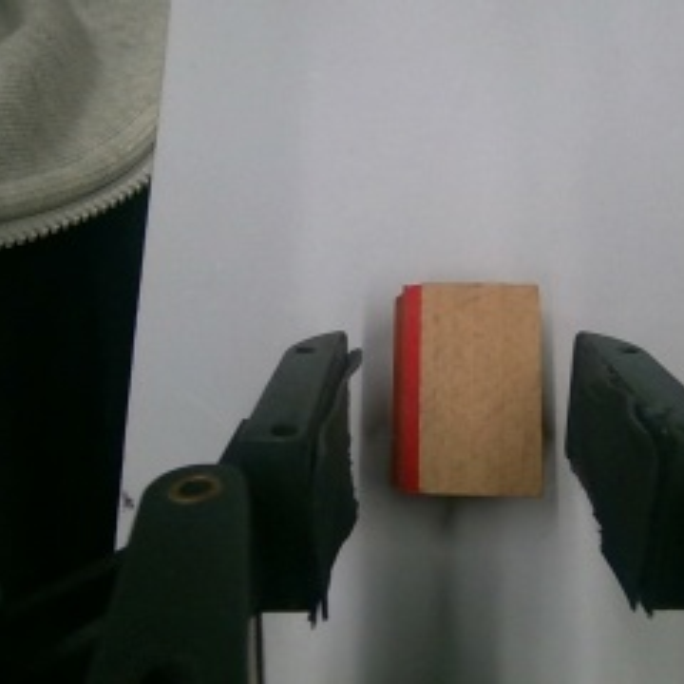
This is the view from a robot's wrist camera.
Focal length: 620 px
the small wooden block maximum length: 3 cm
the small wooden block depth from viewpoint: 10 cm
